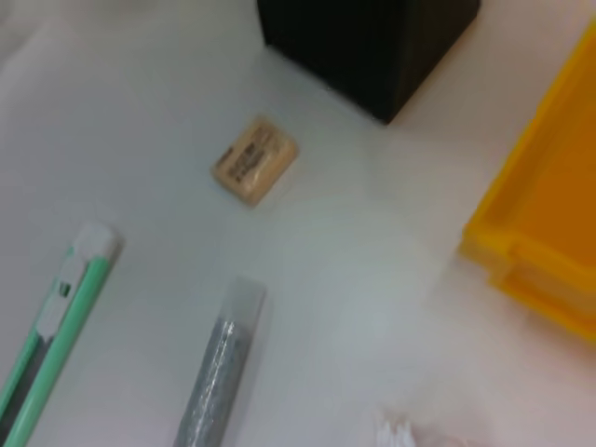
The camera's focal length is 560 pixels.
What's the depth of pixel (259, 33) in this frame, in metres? Its depth is about 0.266 metres.
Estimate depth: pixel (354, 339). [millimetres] Estimated at 222 millimetres.
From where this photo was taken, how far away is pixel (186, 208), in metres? Pixel (186, 208) sits about 0.244 metres away.
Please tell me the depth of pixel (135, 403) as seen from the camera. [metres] It's about 0.220 metres away.
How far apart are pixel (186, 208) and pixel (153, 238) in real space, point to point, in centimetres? About 1.9 centimetres.
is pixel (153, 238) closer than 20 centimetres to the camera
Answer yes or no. No
